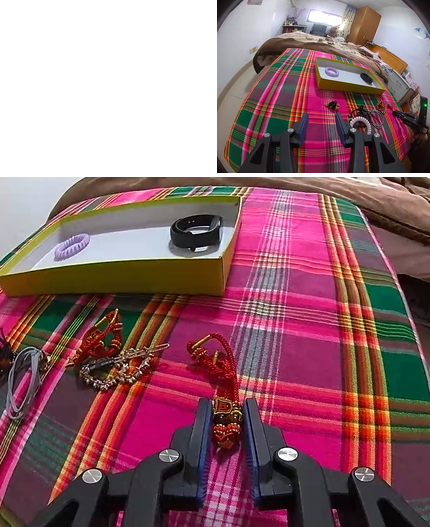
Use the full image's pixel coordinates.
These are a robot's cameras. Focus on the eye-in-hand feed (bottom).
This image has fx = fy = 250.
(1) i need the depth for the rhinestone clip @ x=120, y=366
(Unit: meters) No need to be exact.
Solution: 0.15 meters.
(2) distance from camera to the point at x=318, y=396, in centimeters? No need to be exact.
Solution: 13 centimeters.
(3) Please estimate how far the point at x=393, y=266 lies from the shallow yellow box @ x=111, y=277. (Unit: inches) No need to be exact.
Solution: 31 inches.
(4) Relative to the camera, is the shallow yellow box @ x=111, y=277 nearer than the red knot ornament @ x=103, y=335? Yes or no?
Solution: No.
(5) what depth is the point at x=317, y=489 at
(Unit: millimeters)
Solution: 60 millimeters.
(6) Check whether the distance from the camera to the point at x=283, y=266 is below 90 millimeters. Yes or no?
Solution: No.
